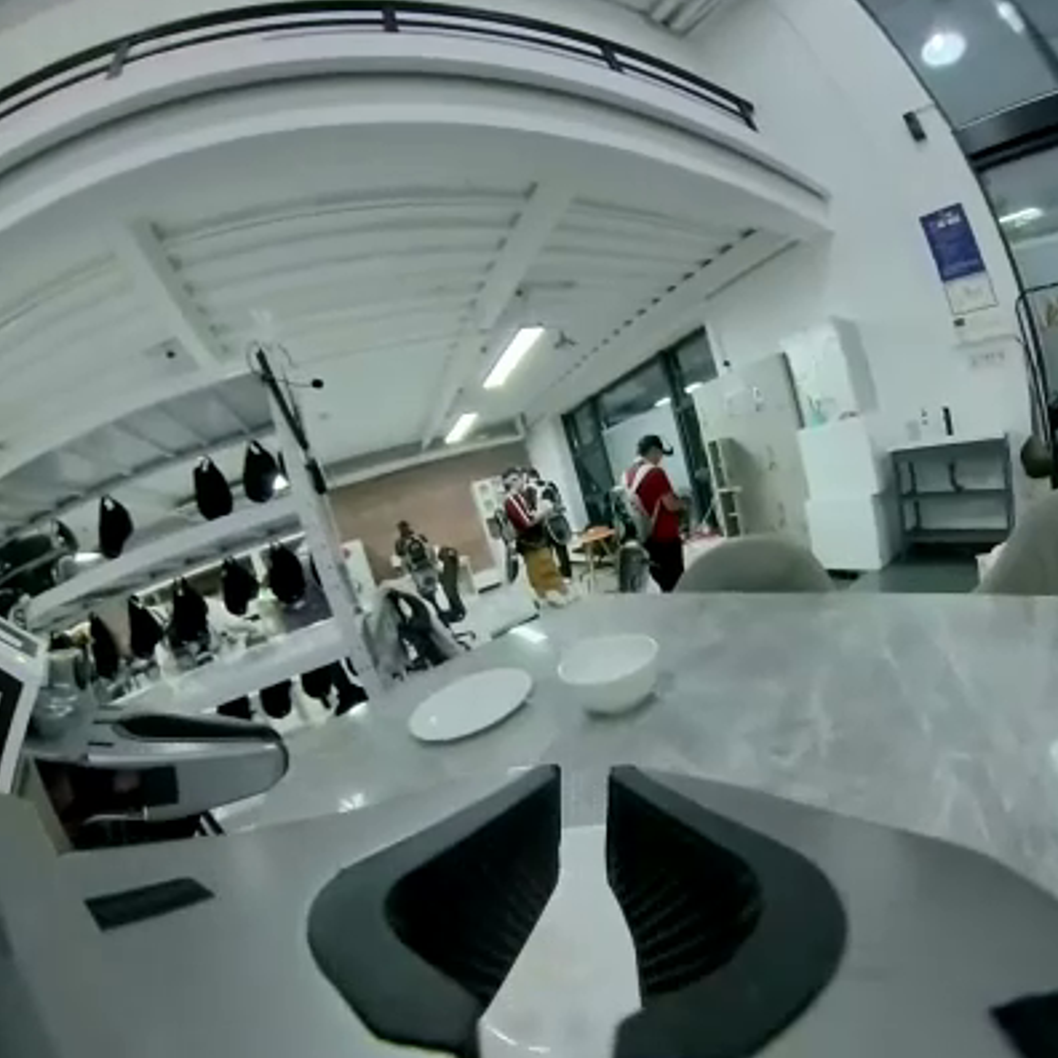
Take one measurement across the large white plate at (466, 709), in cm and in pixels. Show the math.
Real span ≈ 15.6 cm
Edges: (410, 731), (529, 677)
Span in pixels = √((529 − 410)² + (731 − 677)²) = 131 px
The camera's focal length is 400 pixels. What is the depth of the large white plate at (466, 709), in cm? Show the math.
Depth = focal length × real span / span in pixels = 400 × 15.6 / 131 = 47.6 cm
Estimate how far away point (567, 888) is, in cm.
19.3
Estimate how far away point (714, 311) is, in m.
3.17
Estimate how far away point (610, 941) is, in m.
0.16
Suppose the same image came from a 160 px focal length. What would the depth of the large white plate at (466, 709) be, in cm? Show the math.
Depth = focal length × real span / span in pixels = 160 × 15.6 / 131 = 19.1 cm
